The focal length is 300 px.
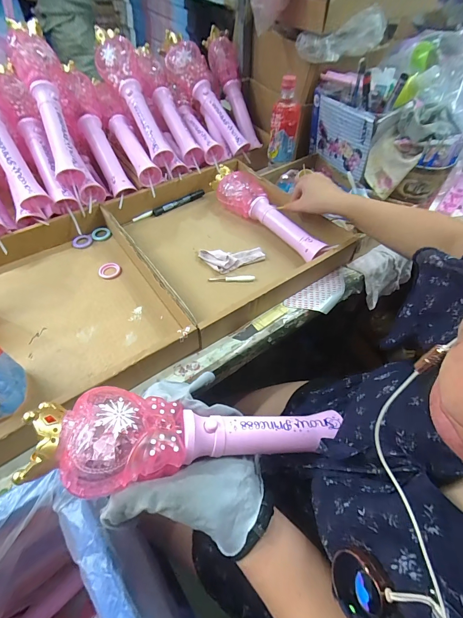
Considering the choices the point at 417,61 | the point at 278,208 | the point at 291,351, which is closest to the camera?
the point at 278,208

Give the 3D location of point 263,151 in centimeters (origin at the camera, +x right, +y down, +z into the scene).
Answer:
(8.2, -40.5, 76.4)

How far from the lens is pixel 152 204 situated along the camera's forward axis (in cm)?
65.1

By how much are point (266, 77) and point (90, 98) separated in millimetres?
424

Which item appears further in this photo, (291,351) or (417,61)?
(291,351)

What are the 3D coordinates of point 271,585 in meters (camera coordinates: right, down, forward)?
(0.035, 0.239, 0.258)

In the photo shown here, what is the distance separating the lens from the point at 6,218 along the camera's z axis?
56.2cm

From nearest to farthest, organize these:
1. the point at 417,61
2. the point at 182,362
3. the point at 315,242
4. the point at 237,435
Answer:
1. the point at 237,435
2. the point at 182,362
3. the point at 315,242
4. the point at 417,61

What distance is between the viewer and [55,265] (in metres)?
0.56

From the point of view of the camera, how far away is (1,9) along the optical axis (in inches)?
30.27

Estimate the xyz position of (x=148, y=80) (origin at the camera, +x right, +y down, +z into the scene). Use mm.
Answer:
(-191, -524, 683)

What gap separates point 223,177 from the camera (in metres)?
0.65

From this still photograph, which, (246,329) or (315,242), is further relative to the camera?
(315,242)

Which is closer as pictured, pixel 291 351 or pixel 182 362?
pixel 182 362

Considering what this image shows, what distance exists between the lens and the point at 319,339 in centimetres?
100.2

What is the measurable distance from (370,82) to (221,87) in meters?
0.38

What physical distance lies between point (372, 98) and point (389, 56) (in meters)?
0.24

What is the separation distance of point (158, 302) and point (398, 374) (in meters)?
0.36

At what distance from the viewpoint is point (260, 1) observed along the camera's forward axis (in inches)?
21.30

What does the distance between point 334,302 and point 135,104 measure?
579mm

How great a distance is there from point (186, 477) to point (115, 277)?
0.38 metres

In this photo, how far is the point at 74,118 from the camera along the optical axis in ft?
2.09

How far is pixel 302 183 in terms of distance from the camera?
0.56 m
